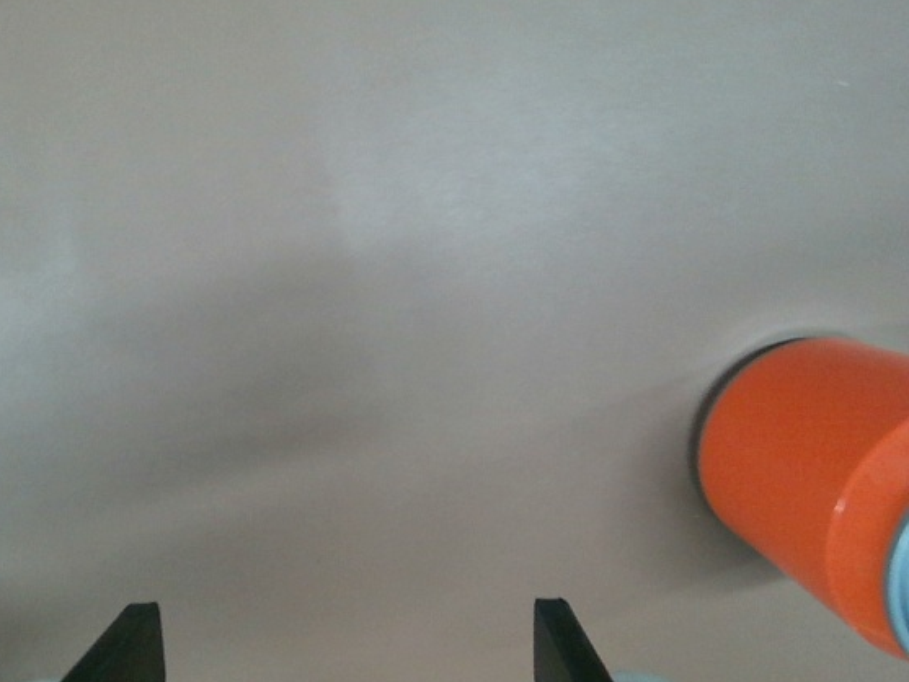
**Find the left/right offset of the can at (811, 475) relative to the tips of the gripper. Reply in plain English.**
The horizontal offset in the image from the tool tip to the can at (811, 475) is 27.8 cm to the right.

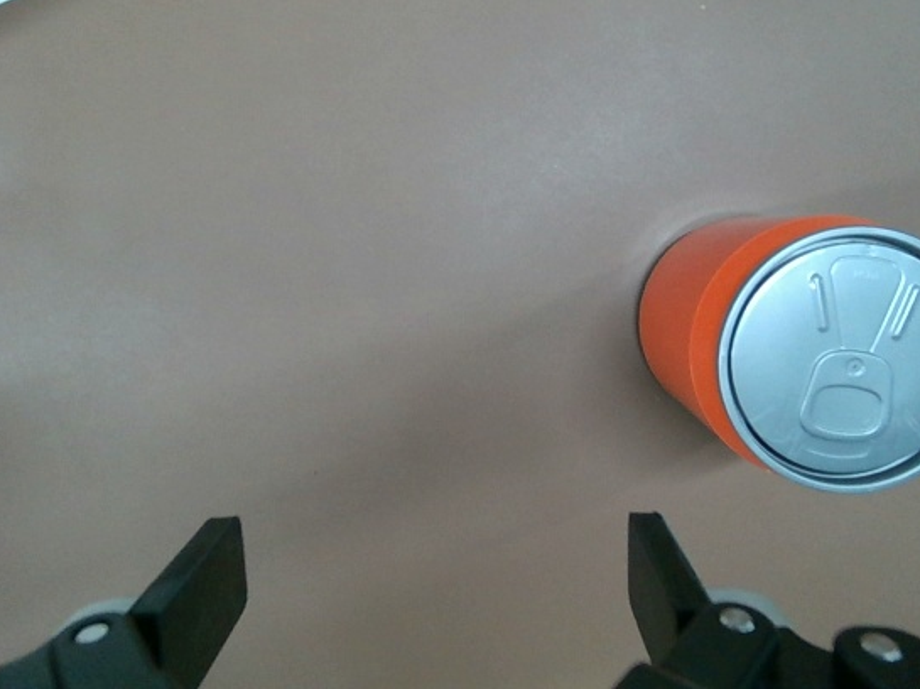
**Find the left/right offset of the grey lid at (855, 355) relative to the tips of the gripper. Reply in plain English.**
The horizontal offset in the image from the tool tip to the grey lid at (855, 355) is 24.0 cm to the right.

